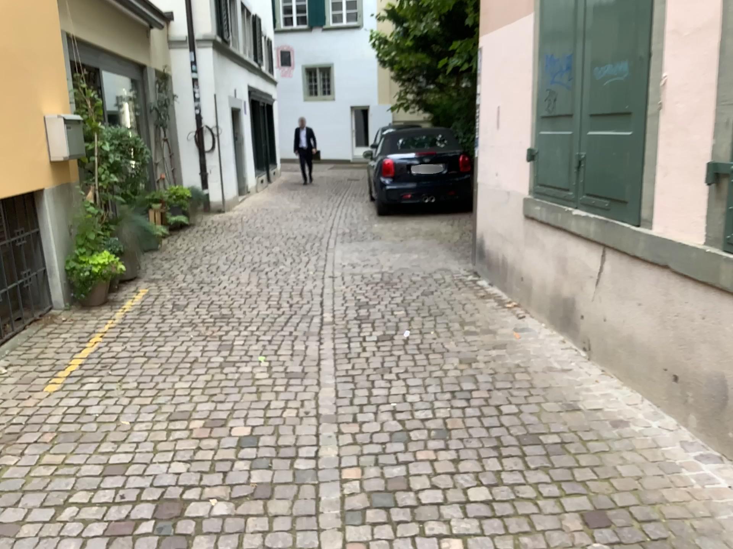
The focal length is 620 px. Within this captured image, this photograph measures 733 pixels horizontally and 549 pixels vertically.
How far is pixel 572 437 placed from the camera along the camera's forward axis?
2.83m

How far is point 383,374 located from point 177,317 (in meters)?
1.99

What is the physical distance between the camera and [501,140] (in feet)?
16.2

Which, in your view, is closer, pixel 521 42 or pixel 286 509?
pixel 286 509

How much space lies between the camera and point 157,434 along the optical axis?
2.97 metres

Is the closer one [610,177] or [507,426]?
[507,426]

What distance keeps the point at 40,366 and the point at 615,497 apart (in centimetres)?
330

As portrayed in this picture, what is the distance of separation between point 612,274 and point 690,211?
73cm

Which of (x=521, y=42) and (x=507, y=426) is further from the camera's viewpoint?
(x=521, y=42)

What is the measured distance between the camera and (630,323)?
129 inches

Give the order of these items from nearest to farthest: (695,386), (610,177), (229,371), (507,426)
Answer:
1. (695,386)
2. (507,426)
3. (610,177)
4. (229,371)

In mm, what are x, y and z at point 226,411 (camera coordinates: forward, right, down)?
(3211, -699, 715)

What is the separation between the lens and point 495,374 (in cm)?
358

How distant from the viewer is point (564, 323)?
161 inches

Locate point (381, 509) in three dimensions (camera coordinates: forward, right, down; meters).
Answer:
(2.38, 0.08, 0.91)

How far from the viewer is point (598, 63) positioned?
3.44 m

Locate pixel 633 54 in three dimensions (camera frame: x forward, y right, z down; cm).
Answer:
(311, 138, -112)

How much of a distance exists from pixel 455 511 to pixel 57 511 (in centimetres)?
153

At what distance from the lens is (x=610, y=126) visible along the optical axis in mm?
3365

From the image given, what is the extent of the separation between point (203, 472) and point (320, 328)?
6.46 ft

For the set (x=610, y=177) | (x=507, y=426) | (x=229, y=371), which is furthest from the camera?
(x=229, y=371)

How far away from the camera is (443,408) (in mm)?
3186

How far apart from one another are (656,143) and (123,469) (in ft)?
9.45
